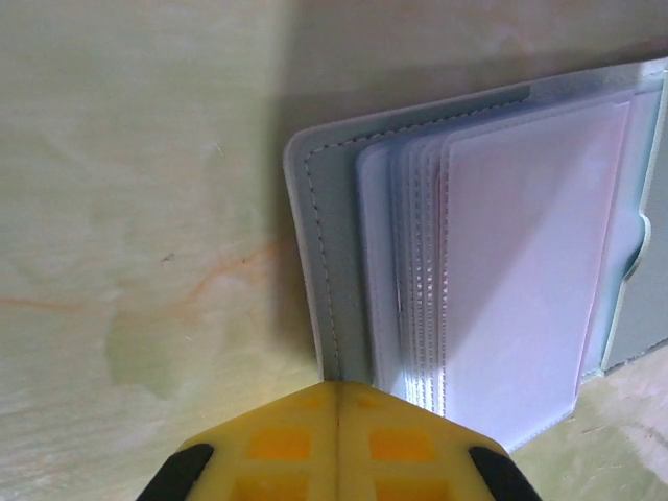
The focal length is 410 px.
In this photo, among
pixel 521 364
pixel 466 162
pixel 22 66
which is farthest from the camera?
pixel 521 364

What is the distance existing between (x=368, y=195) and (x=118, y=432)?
0.07 meters

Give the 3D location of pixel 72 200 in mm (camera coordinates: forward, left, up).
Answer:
(62, 40, 8)

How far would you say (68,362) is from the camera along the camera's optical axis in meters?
0.07

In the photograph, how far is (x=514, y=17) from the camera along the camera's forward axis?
8.5cm

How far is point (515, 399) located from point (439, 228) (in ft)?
0.20

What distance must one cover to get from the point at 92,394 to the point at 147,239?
0.102 feet

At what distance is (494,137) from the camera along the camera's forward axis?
0.252 feet

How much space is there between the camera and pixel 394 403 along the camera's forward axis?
0.259 ft

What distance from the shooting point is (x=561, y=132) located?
0.08m

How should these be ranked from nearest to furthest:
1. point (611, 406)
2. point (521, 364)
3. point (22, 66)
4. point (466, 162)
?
point (22, 66)
point (466, 162)
point (521, 364)
point (611, 406)

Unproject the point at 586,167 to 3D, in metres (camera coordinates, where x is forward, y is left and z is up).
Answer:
(0.091, -0.057, 0.019)

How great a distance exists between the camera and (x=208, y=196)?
0.233 feet

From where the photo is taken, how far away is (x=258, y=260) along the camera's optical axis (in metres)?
0.08

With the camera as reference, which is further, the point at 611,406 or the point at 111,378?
the point at 611,406

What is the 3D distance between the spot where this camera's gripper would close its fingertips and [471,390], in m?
0.03

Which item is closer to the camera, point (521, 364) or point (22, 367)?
point (22, 367)

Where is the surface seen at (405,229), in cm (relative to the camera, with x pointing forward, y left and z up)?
(7.8, -1.3, 0.4)

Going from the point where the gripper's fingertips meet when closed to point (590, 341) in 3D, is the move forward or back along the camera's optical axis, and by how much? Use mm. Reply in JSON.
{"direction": "forward", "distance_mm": 36}

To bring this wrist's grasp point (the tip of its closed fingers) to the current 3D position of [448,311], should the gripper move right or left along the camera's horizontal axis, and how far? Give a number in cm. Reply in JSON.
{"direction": "right", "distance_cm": 2.3}

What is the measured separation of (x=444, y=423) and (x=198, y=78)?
0.231 feet

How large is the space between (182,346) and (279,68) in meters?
0.05

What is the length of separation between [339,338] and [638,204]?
0.10 m

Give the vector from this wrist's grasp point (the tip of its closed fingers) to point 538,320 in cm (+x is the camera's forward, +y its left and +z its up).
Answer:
(0.8, -5.0, 1.2)

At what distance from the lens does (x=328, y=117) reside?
0.07 metres

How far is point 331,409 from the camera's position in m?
0.08

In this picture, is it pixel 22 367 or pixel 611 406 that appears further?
pixel 611 406
